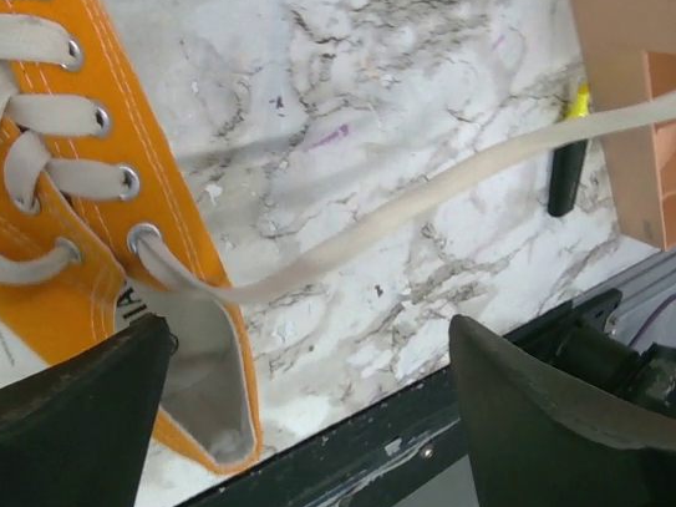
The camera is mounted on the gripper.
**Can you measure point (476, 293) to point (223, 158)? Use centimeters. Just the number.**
23.8

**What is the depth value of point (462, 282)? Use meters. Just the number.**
0.379

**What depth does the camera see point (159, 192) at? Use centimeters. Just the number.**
14.8

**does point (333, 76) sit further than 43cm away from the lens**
no

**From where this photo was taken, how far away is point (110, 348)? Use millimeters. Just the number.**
115

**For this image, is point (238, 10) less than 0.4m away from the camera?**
yes

